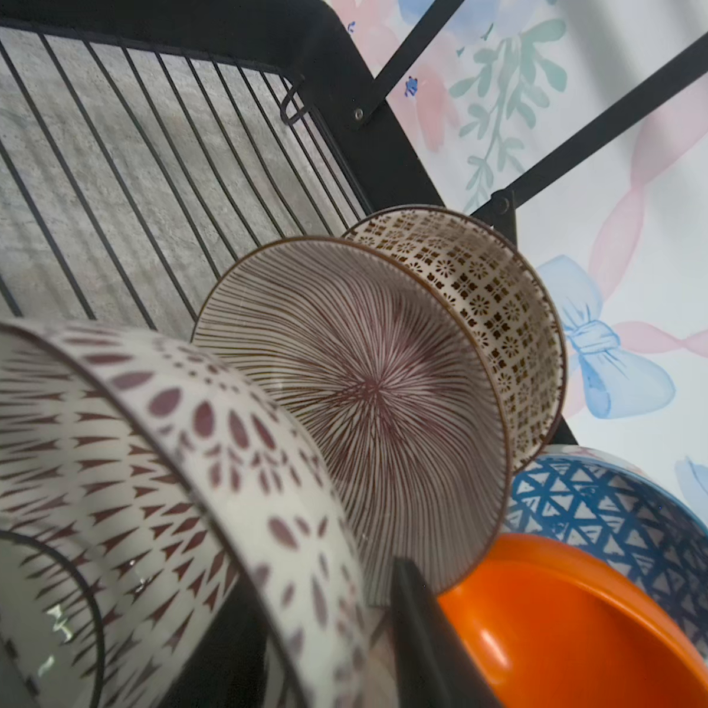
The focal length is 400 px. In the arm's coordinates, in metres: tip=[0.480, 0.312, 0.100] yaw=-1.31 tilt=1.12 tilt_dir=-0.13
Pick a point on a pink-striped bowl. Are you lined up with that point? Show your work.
Pink-striped bowl: pixel (364, 393)
Where the gripper would land if it went straight down: (194, 586)
Offset right in the picture ≈ 0.041 m
Offset up in the picture ≈ 0.066 m
Picture right, in the arm's axes = (cos(yaw), sin(yaw)) = (cos(-1.31), sin(-1.31)) = (0.258, -0.966)
Picture up, in the arm's axes = (-sin(yaw), cos(yaw)) = (0.966, 0.258)
Move = offset right × picture right + offset up × picture up = 0.041 × (0.258, -0.966) + 0.066 × (0.966, 0.258) = (0.074, -0.023) m
Target = tip + move = (0.480, 0.312) + (0.074, -0.023) = (0.554, 0.289) m
Distance to move = √(0.074² + (-0.023)²) = 0.077 m
Lined up (within 0.02 m)? 0.077 ≥ 0.02, so no
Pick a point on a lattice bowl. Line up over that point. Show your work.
Lattice bowl: pixel (500, 294)
Where the gripper would land if it went straight down: (194, 586)
Offset right in the picture ≈ 0.059 m
Offset up in the picture ≈ 0.088 m
Picture right, in the arm's axes = (cos(yaw), sin(yaw)) = (cos(-1.31), sin(-1.31)) = (0.258, -0.966)
Picture up, in the arm's axes = (-sin(yaw), cos(yaw)) = (0.966, 0.258)
Move = offset right × picture right + offset up × picture up = 0.059 × (0.258, -0.966) + 0.088 × (0.966, 0.258) = (0.100, -0.034) m
Target = tip + move = (0.480, 0.312) + (0.100, -0.034) = (0.580, 0.278) m
Distance to move = √(0.100² + (-0.034)²) = 0.106 m
Lined up to begin with (within 0.02 m)? 0.106 ≥ 0.02, so no
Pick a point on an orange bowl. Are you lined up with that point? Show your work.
Orange bowl: pixel (579, 626)
Where the gripper would land if it went straight down: (194, 586)
Offset right in the picture ≈ 0.123 m
Offset up in the picture ≈ -0.014 m
Picture right, in the arm's axes = (cos(yaw), sin(yaw)) = (cos(-1.31), sin(-1.31)) = (0.258, -0.966)
Picture up, in the arm's axes = (-sin(yaw), cos(yaw)) = (0.966, 0.258)
Move = offset right × picture right + offset up × picture up = 0.123 × (0.258, -0.966) + (-0.014) × (0.966, 0.258) = (0.018, -0.122) m
Target = tip + move = (0.480, 0.312) + (0.018, -0.122) = (0.498, 0.190) m
Distance to move = √(0.018² + (-0.122)²) = 0.123 m
Lined up (within 0.02 m)? 0.123 ≥ 0.02, so no
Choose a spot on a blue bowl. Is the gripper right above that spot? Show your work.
Blue bowl: pixel (622, 515)
Where the gripper would land if it went straight down: (194, 586)
Offset right in the picture ≈ 0.205 m
Offset up in the picture ≈ 0.030 m
Picture right, in the arm's axes = (cos(yaw), sin(yaw)) = (cos(-1.31), sin(-1.31)) = (0.258, -0.966)
Picture up, in the arm's axes = (-sin(yaw), cos(yaw)) = (0.966, 0.258)
Move = offset right × picture right + offset up × picture up = 0.205 × (0.258, -0.966) + 0.030 × (0.966, 0.258) = (0.082, -0.190) m
Target = tip + move = (0.480, 0.312) + (0.082, -0.190) = (0.562, 0.122) m
Distance to move = √(0.082² + (-0.190)²) = 0.207 m
Lined up (within 0.02 m)? 0.207 ≥ 0.02, so no
